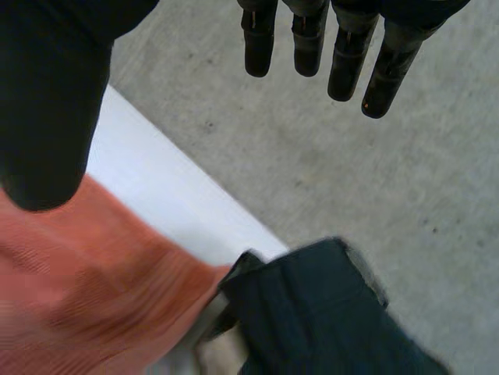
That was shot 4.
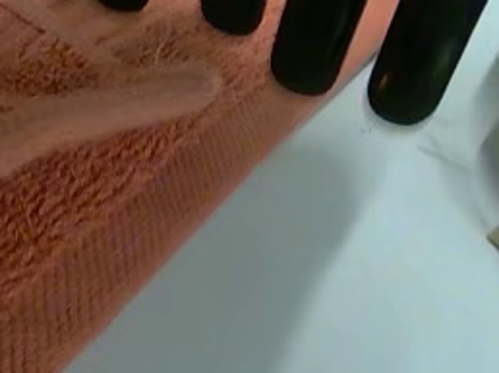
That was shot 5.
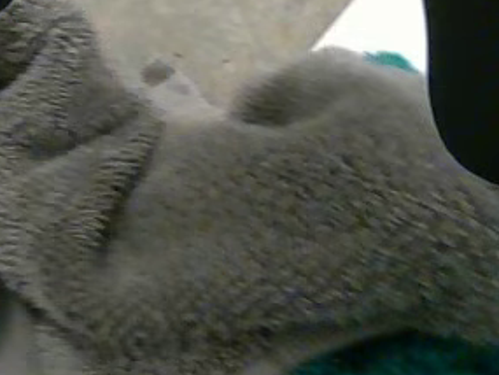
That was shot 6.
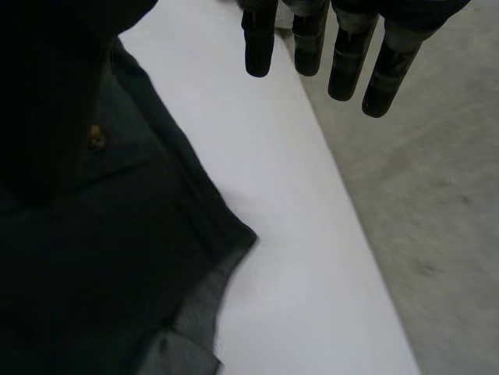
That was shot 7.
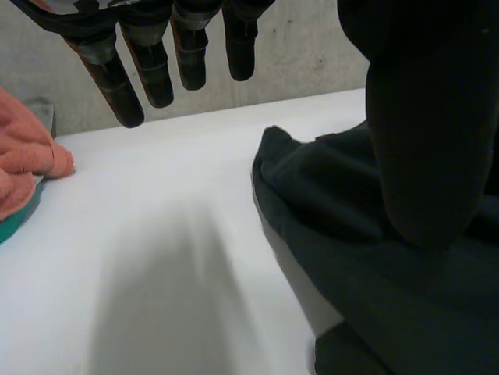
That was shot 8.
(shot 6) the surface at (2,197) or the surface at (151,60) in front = the surface at (2,197)
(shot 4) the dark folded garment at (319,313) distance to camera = 17.2 centimetres
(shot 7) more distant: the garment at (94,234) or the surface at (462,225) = the surface at (462,225)
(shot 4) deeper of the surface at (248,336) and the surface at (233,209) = the surface at (233,209)
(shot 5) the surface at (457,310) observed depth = 18.1 centimetres
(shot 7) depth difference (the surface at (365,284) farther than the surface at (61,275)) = 29.4 centimetres
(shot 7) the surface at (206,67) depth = 41.8 centimetres
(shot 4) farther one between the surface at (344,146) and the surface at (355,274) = the surface at (344,146)
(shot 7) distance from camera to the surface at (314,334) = 31.9 centimetres
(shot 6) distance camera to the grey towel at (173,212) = 16.5 centimetres
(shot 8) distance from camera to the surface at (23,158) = 34.4 centimetres
